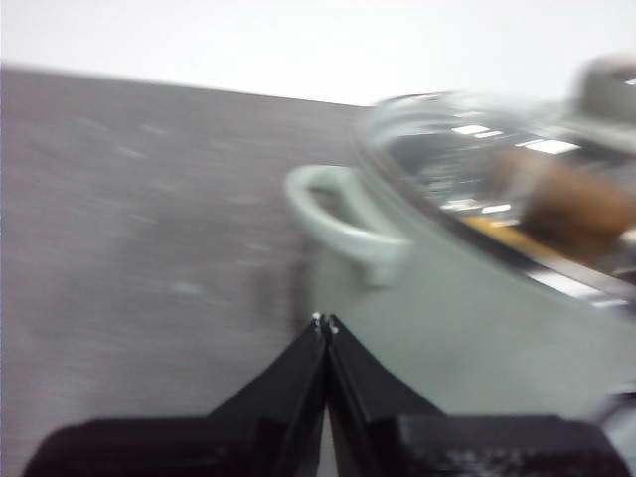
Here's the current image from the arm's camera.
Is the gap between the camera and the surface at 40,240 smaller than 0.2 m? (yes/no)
No
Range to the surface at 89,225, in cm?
36.7 cm
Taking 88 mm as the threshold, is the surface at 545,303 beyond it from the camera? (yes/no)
Yes
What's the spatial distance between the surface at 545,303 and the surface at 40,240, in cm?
34.1 cm
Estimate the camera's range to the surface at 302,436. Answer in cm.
9.0 cm
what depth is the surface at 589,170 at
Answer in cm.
24.1 cm
